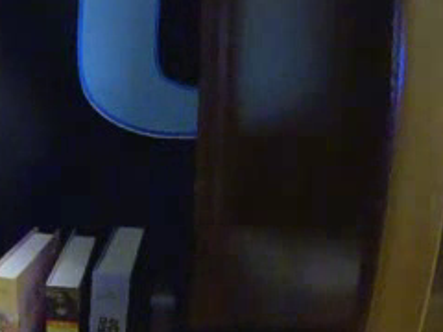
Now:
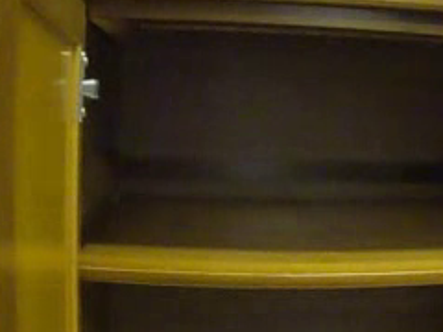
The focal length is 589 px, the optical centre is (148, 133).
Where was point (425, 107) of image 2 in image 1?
out of view
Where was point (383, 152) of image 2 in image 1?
out of view
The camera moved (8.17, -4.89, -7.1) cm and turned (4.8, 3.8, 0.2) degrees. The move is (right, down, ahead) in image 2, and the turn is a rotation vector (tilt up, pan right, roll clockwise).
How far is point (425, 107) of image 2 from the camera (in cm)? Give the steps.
In image 1: out of view, so can't triangulate
Depth ≈ 74.7 cm
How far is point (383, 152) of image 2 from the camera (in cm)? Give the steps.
In image 1: out of view, so can't triangulate
Depth ≈ 75.0 cm
